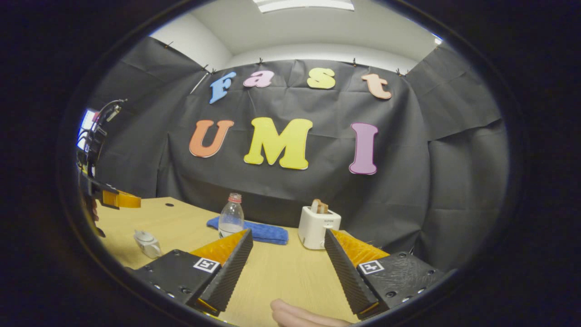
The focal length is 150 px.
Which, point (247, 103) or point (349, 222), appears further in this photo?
point (247, 103)

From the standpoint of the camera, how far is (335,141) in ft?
2.48

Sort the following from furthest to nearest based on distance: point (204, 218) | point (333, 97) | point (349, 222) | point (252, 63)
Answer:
point (252, 63) > point (333, 97) > point (349, 222) > point (204, 218)

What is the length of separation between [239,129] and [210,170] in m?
0.37

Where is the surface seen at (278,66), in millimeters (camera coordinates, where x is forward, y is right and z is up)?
(950, -115, 984)

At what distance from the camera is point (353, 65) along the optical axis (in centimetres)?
81.5

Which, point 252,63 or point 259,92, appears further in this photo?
point 252,63

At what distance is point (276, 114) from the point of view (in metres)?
0.85

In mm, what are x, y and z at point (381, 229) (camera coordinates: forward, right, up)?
(619, 497, -384)

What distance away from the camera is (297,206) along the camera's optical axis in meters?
0.76

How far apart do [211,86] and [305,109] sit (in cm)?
102.1

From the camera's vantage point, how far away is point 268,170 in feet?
2.64

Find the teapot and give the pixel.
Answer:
(147,243)

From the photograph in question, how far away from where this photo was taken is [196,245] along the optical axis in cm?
33.1

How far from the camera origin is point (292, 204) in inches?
29.87

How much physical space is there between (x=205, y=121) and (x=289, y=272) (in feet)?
3.93

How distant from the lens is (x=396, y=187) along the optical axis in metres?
0.62

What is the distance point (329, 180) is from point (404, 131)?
57.6cm
